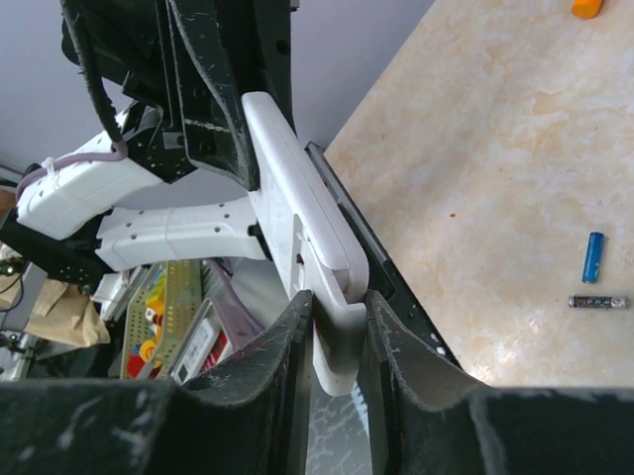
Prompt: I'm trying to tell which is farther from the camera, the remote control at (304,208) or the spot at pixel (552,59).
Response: spot at pixel (552,59)

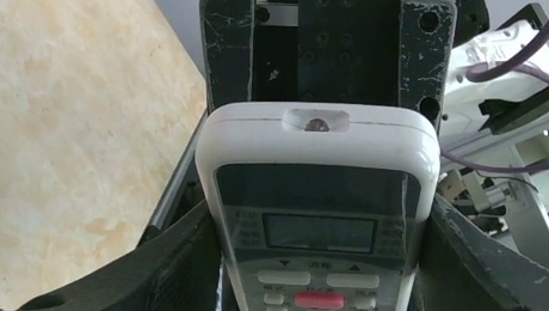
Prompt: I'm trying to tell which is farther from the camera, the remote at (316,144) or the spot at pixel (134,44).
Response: spot at pixel (134,44)

